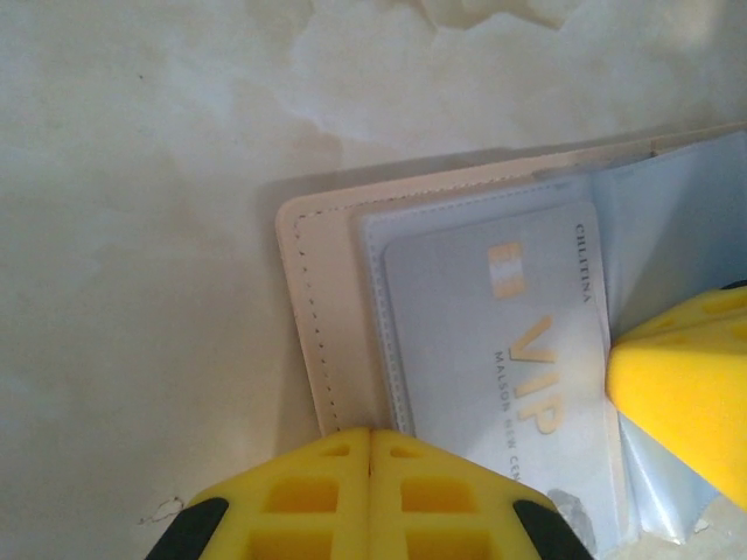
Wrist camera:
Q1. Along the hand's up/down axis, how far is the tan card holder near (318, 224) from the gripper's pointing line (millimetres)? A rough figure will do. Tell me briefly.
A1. Moving 43 millimetres up aligns it.

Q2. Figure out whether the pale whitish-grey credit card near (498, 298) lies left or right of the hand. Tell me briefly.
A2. Right!

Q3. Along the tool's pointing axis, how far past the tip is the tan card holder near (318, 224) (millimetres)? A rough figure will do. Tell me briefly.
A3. That'd be 17 millimetres.

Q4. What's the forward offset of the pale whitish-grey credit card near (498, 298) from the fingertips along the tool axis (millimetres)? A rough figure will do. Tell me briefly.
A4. Something like 22 millimetres.

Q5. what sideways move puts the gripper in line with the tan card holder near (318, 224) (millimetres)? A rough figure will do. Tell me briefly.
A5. Should be 10 millimetres left.

